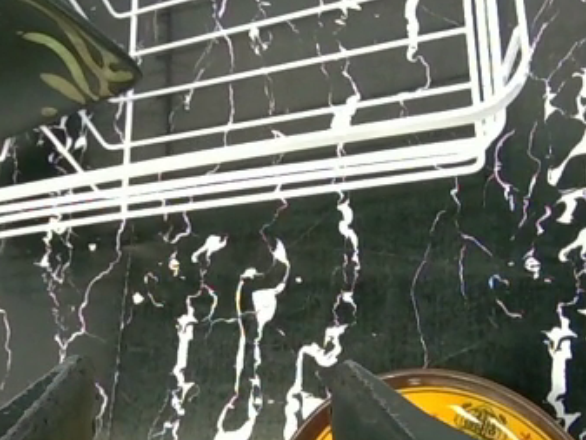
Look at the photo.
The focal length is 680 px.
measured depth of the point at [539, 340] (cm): 32.1
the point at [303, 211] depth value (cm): 37.7
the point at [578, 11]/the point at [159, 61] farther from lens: point at [159, 61]
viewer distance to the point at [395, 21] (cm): 39.3
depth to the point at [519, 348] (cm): 32.3
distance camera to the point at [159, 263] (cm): 39.6
